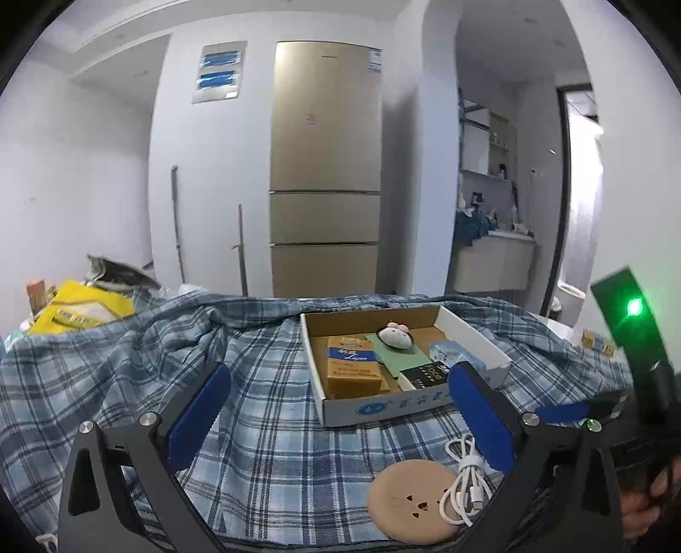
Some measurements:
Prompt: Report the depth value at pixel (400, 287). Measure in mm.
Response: 1631 mm

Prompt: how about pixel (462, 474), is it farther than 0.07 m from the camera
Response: Yes

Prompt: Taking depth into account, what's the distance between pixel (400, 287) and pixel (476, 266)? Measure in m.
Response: 0.520 m

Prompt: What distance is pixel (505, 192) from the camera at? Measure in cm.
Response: 181.7 cm

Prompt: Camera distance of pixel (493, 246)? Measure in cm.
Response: 147.3 cm

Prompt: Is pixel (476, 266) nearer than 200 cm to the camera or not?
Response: Yes

